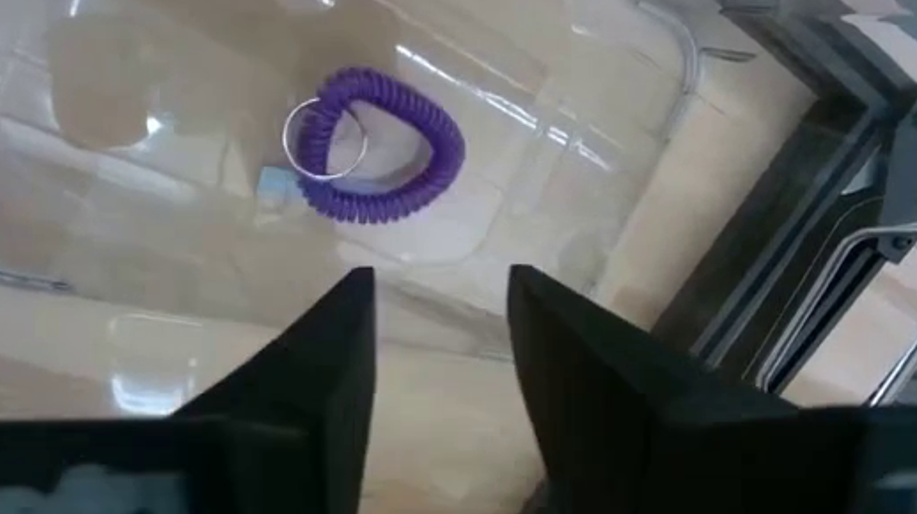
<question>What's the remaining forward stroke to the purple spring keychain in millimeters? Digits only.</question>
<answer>87</answer>
